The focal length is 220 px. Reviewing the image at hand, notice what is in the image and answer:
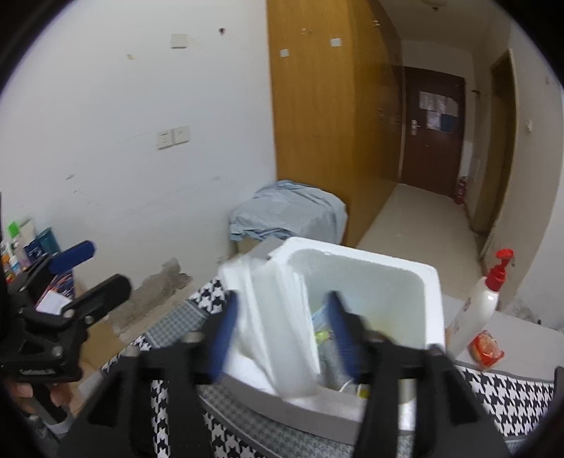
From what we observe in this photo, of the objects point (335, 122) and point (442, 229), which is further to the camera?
point (442, 229)

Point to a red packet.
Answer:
(485, 348)

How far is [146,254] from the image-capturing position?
91.4 centimetres

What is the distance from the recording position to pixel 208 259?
4.169 feet

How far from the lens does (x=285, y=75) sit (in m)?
1.101

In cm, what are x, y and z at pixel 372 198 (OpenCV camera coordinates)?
(80.0, -36.5, 179.1)

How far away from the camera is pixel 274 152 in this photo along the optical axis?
4.778 ft

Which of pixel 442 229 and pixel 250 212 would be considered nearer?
pixel 250 212

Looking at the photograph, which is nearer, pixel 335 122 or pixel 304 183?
pixel 335 122

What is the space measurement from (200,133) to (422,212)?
100.31 inches

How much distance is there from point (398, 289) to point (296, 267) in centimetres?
11.8

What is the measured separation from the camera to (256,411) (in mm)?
205

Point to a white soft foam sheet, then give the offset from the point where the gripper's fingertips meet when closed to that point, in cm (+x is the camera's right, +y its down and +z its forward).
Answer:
(278, 316), offset (-0.3, 0.8, -1.0)

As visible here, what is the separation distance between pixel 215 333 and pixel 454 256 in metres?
2.188

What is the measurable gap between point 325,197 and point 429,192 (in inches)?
107.38

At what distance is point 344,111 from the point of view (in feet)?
3.390

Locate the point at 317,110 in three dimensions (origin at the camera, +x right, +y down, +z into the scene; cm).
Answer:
(21.3, -77.9, 112.5)

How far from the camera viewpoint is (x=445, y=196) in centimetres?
275.7

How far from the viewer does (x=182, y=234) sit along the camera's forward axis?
106.9cm
